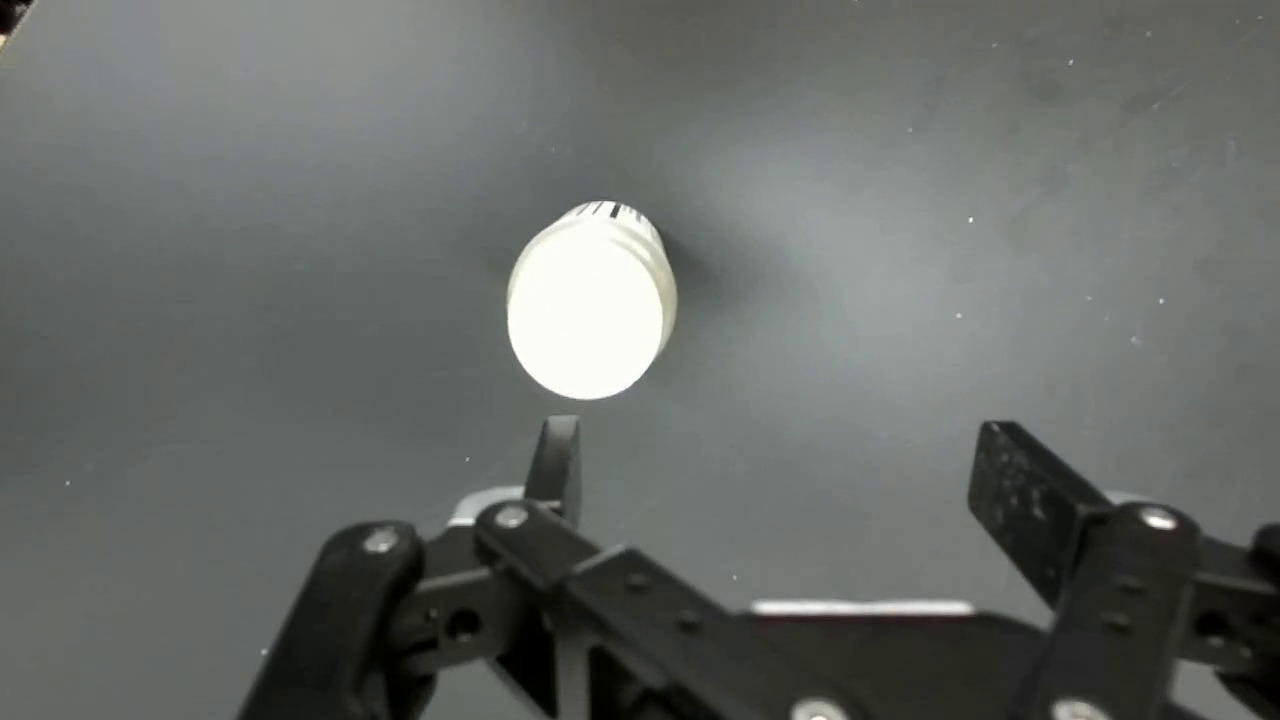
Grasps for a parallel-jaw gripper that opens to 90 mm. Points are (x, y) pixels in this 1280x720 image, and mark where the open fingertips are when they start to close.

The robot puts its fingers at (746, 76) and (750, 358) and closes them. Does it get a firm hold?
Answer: No

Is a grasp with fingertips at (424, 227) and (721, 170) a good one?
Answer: No

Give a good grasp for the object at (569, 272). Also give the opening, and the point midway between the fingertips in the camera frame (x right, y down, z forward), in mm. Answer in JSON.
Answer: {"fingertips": [[484, 264], [691, 327]], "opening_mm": 64, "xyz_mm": [-16, -20, 219]}

